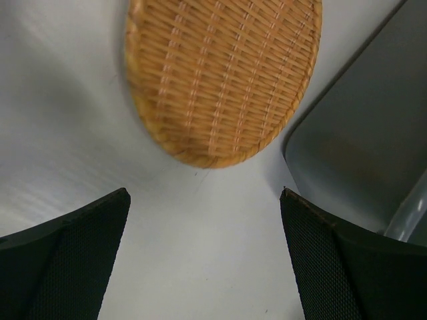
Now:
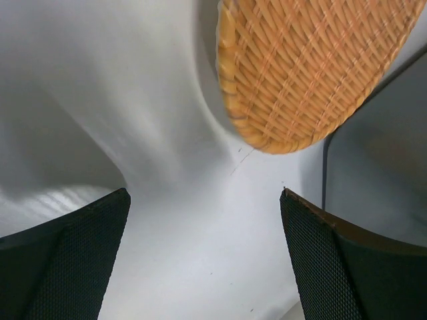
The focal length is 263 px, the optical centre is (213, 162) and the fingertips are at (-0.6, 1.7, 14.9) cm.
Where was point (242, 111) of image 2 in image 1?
[179, 146]
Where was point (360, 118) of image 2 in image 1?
[306, 125]
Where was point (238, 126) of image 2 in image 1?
[179, 158]
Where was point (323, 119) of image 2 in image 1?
[266, 127]
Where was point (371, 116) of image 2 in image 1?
[317, 124]
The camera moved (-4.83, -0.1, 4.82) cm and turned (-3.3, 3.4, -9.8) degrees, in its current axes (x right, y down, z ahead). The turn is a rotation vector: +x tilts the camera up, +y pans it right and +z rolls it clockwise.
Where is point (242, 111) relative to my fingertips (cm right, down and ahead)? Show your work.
Same point in image 1: (179, 146)
Lens distortion: small
With the camera's turn undone = (179, 146) rotated by (3.3, -3.4, 9.8) degrees = (167, 124)
Disparity in x = 167 - 242 = -75 px
Pixels from centre = 167 - 213 = -46 px
Depth = (focal length × move right - pixels from centre × move ahead) / disparity = (263 × (-4.83) - (-46) × 4.82) / (-75) = (-1270.29 - (-221.72)) / (-75) = -1048.57 / (-75) = 14.0 cm
Right of the camera = (x - centre x) × depth / focal length = (242 - 213) × 14.0 / 263 = 1.5 cm
Down from the camera = (y - centre y) × depth / focal length = (111 - 162) × 14.0 / 263 = -2.7 cm
Offset = (right, down, depth) - fingertips = (1.5, -2.7, 14.0) - (-0.6, 1.7, 14.9) = (2.1, -4.4, -0.9) cm
Would closing now pinch that exact spot? no
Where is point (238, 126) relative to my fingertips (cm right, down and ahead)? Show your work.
Same point in image 1: (179, 158)
Lens distortion: small
With the camera's turn undone = (179, 158) rotated by (3.3, -3.4, 9.8) degrees = (165, 136)
Disparity in x = 165 - 238 = -73 px
Pixels from centre = 165 - 213 = -48 px
Depth = (focal length × move right - pixels from centre × move ahead) / disparity = (263 × (-4.83) - (-48) × 4.82) / (-73) = (-1270.29 - (-231.36)) / (-73) = -1038.93 / (-73) = 14.2 cm
Right of the camera = (x - centre x) × depth / focal length = (238 - 213) × 14.2 / 263 = 1.3 cm
Down from the camera = (y - centre y) × depth / focal length = (126 - 162) × 14.2 / 263 = -1.9 cm
Offset = (right, down, depth) - fingertips = (1.3, -1.9, 14.2) - (-0.6, 1.7, 14.9) = (1.9, -3.6, -0.7) cm
Would closing now pinch that exact spot? no
